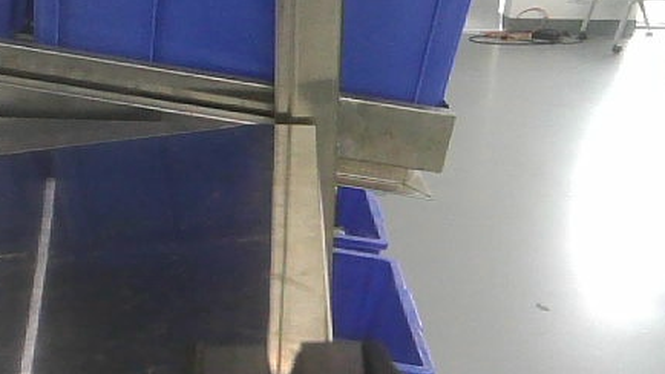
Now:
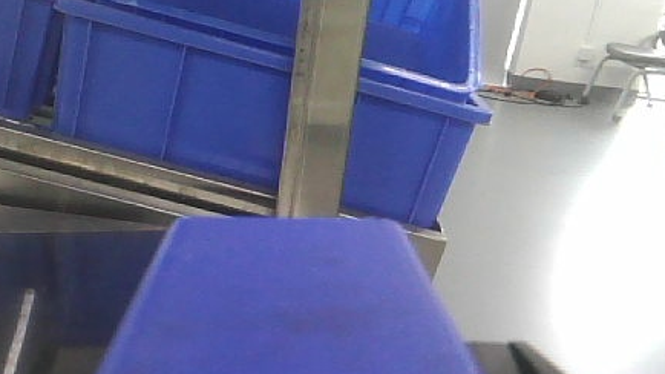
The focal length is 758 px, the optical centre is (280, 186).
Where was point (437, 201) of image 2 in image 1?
[442, 76]
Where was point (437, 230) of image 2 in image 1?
[445, 107]
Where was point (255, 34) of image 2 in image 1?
out of view
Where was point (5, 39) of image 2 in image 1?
out of view
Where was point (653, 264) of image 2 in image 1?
out of view
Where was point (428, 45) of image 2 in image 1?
out of view
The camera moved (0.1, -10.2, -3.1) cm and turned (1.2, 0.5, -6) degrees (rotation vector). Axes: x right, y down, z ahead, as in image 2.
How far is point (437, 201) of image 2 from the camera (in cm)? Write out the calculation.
In image 1: (442, 76)
Lens distortion: small
With the camera's turn undone = (442, 76) rotated by (-1.2, -0.5, 6) degrees = (444, 109)
Parallax in y = 109 - 201 = -92 px
Pixels from centre = 109 - 186 = -77 px
Depth = (focal length · move down - pixels from centre · move ahead) / parallax = (758 · (-10.2) - (-77) · (-3.1)) / (-92) = (-7731.6 - 238.7) / (-92) = -7970.3 / (-92) = 86.6 cm
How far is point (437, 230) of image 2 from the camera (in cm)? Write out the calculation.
In image 1: (445, 107)
Lens distortion: small
With the camera's turn undone = (445, 107) rotated by (-1.2, -0.5, 6) degrees = (444, 140)
Parallax in y = 140 - 230 = -90 px
Pixels from centre = 140 - 186 = -46 px
Depth = (focal length · move down - pixels from centre · move ahead) / parallax = (758 · (-10.2) - (-46) · (-3.1)) / (-90) = (-7731.6 - 142.6) / (-90) = -7874.2 / (-90) = 87.5 cm
